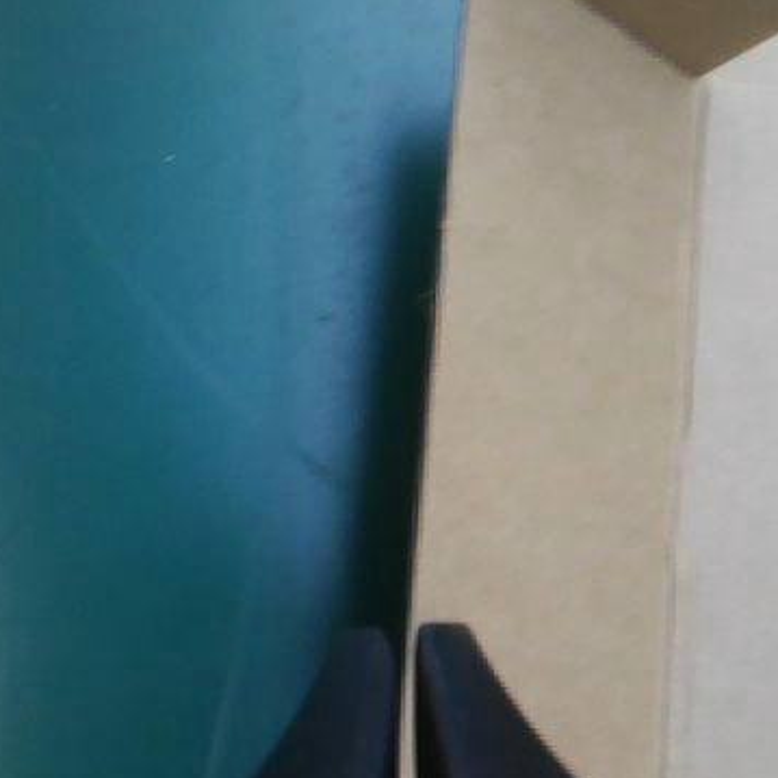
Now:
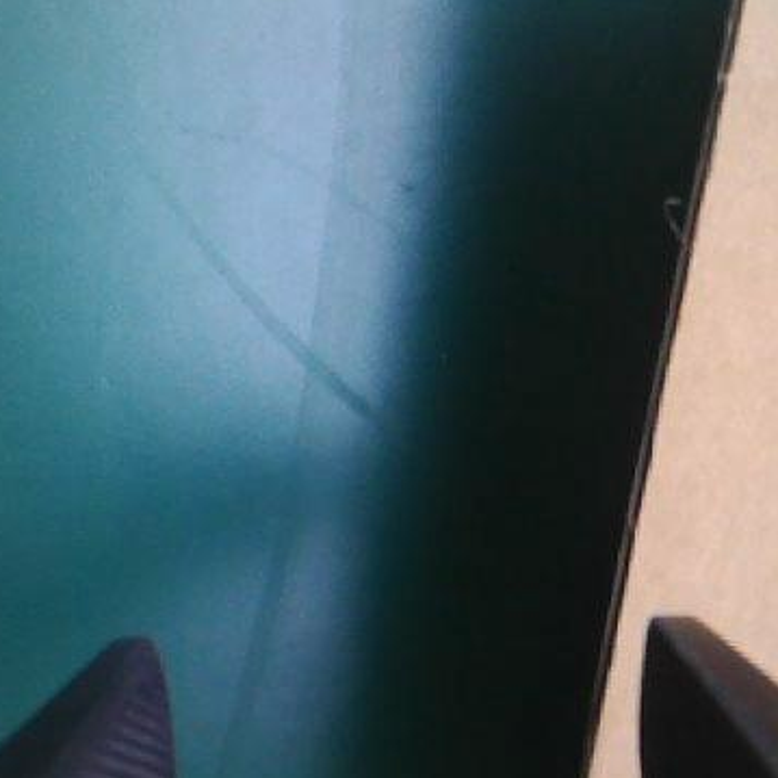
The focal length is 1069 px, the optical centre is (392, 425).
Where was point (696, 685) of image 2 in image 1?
on the gripper
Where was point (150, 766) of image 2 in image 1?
on the gripper
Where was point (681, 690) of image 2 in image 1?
on the gripper
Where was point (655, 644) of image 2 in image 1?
on the gripper
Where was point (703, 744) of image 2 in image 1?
on the gripper
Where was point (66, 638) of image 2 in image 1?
[110, 610]
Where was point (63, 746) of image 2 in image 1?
on the gripper
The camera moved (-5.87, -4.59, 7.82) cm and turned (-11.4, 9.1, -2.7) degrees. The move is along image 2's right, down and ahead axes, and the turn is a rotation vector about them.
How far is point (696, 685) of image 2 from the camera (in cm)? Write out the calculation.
Match in image 1: it moves with the camera, so can't triangulate
Depth by eye: about 10.0 cm
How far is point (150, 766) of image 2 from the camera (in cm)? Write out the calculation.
Match in image 1: it moves with the camera, so can't triangulate
Depth by eye: about 10.8 cm
